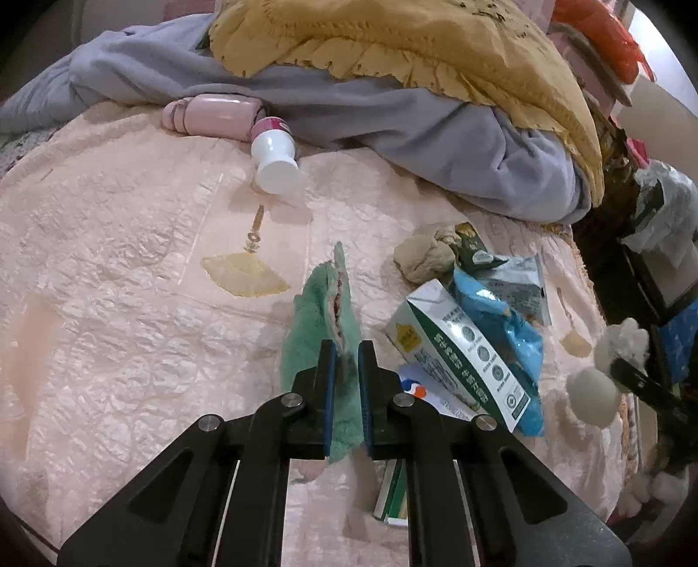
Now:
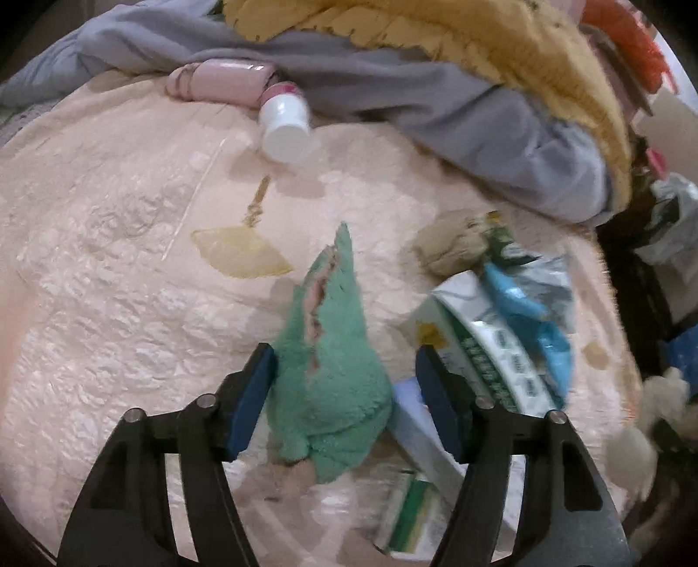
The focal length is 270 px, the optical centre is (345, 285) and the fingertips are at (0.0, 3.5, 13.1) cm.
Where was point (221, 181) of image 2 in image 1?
[223, 213]
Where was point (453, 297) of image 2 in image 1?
[422, 302]
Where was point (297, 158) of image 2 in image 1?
[287, 189]
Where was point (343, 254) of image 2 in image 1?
[342, 271]
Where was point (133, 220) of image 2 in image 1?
[148, 251]
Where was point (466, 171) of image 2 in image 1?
[440, 187]
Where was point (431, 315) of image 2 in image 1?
[406, 319]
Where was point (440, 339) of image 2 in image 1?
[415, 337]
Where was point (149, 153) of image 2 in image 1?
[155, 187]
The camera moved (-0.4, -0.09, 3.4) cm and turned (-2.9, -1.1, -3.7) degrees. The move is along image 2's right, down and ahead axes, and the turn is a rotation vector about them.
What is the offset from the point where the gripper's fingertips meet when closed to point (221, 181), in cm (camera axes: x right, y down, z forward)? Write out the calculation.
In image 1: (223, 213)
Lens distortion: too large to triangulate
Depth ~ 19.4 cm
Right of the camera ~ -10.2 cm
Down from the camera ~ -8.6 cm
Offset = (right, down, depth) - fingertips = (-10.2, -8.6, 19.4) - (0.0, 3.5, 13.1) = (-10.2, -12.1, 6.3) cm
Would the fingertips close on that exact spot? no
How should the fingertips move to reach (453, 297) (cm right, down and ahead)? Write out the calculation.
In image 1: (422, 302)
Lens distortion: too large to triangulate
Depth ~ 13.6 cm
Right of the camera ~ 5.7 cm
Down from the camera ~ 0.7 cm
Offset = (right, down, depth) - fingertips = (5.7, 0.7, 13.6) - (0.0, 3.5, 13.1) = (5.7, -2.8, 0.5) cm
Would the fingertips close on that exact spot? no
